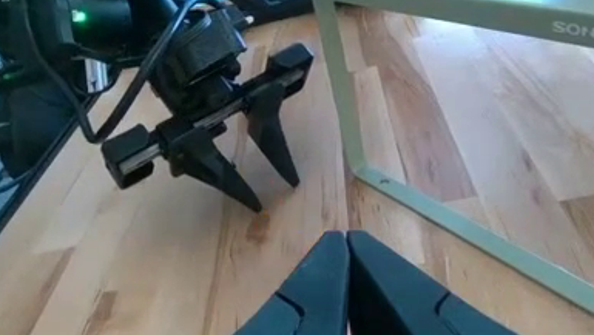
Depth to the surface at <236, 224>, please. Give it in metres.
It's roughly 0.374 m from the lens.

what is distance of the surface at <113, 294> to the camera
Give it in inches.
Somewhere near 13.7 in.

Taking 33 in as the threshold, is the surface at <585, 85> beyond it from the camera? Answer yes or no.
no

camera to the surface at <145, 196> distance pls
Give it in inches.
The surface at <145, 196> sits about 17.3 in away.

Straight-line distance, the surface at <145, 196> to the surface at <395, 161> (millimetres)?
Looks like 217 mm.

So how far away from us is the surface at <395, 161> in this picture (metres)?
Looks like 0.386 m.

